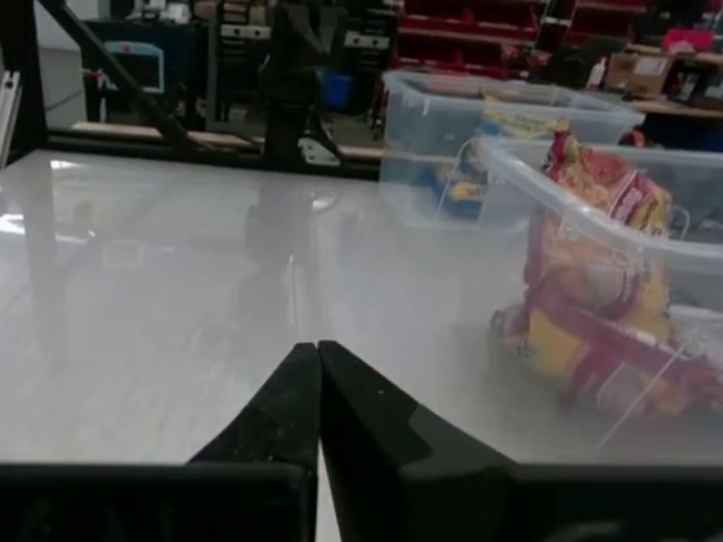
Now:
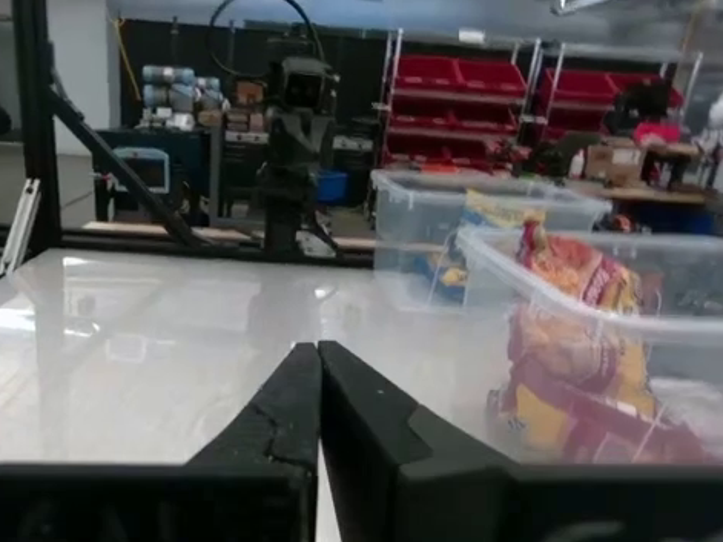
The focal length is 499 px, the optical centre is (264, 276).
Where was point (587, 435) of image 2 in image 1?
[600, 363]
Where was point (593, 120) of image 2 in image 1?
[621, 24]
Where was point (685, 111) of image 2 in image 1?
[721, 15]
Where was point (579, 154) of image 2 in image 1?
[601, 62]
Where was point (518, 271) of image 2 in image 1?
[547, 186]
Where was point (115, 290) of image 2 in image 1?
[107, 197]
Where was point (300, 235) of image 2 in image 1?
[302, 142]
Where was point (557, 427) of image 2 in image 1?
[569, 354]
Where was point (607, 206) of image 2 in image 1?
[639, 117]
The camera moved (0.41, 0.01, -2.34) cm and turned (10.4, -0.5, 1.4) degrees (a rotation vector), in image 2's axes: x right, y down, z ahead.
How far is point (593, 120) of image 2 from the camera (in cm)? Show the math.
Same point in image 1: (621, 24)
Lens distortion: small
Corrected for the turn = (621, 24) rotated by (-10.4, 0.5, -1.4) degrees = (597, 120)
Parallax in x = 597 - 593 = 4 px, too small to triangulate
Depth ≈ 360.1 cm
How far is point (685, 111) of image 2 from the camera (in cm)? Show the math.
Same point in image 1: (721, 15)
Lens distortion: small
Corrected for the turn = (721, 15) rotated by (-10.4, 0.5, -1.4) degrees = (689, 110)
Parallax in x = 689 - 685 = 4 px, too small to triangulate
Depth ≈ 360.4 cm
